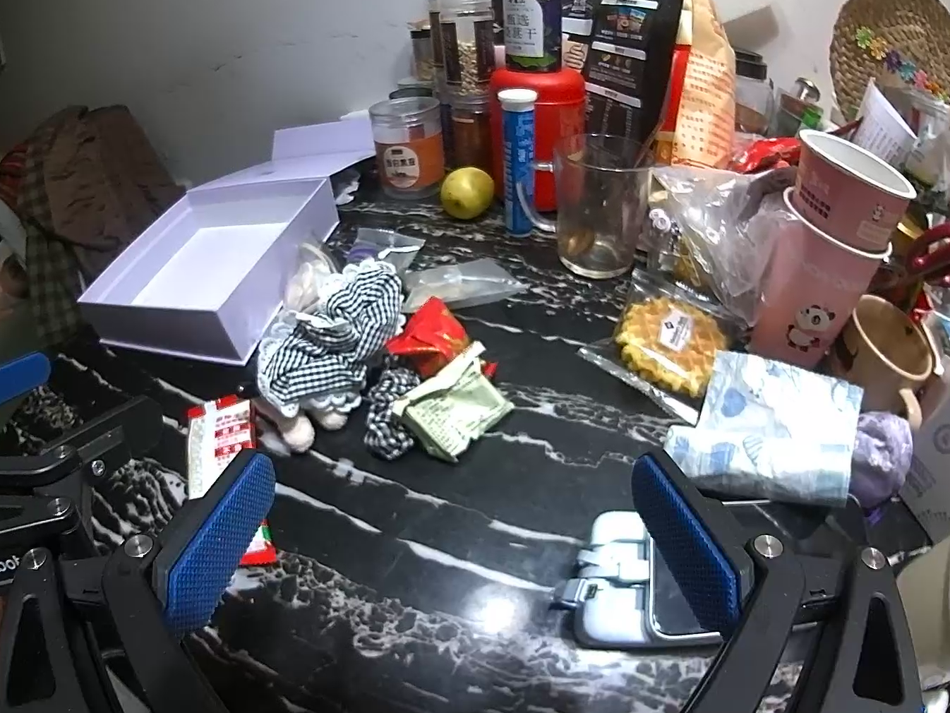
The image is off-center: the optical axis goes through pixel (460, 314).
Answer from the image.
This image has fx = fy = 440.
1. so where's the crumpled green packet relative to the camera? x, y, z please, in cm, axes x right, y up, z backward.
0.1, -5.1, -25.9
